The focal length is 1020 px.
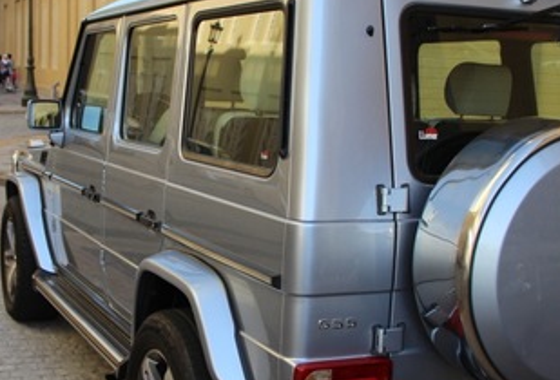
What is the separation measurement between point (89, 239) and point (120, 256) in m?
0.61

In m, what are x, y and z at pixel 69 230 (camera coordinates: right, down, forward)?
(-1.19, 0.23, 5.68)

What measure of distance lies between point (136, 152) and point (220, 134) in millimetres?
847

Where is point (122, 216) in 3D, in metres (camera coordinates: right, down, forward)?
(-0.73, 0.12, 4.65)

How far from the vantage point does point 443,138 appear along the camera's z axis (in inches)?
136

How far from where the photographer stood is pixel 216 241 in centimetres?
366

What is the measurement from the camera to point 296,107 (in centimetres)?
322

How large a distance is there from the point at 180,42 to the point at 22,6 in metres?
46.2

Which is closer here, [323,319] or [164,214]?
[323,319]

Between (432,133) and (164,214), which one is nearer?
(432,133)

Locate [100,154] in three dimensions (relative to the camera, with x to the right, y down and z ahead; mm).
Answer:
(-895, -176, 5016)

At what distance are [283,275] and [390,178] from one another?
18.2 inches

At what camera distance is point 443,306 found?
3178 mm

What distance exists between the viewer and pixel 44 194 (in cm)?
626

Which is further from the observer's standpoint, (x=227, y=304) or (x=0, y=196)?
(x=0, y=196)

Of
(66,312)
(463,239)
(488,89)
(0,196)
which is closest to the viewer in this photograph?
(463,239)

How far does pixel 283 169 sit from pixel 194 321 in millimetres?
727

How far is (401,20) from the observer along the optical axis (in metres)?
3.34

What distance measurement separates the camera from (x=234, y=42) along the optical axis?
3.75 metres

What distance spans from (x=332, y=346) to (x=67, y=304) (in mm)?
2564

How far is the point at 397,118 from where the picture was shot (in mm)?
3281

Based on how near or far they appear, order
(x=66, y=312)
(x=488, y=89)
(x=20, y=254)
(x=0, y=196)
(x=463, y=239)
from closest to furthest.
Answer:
1. (x=463, y=239)
2. (x=488, y=89)
3. (x=66, y=312)
4. (x=20, y=254)
5. (x=0, y=196)

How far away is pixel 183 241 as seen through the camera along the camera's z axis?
3.91 m
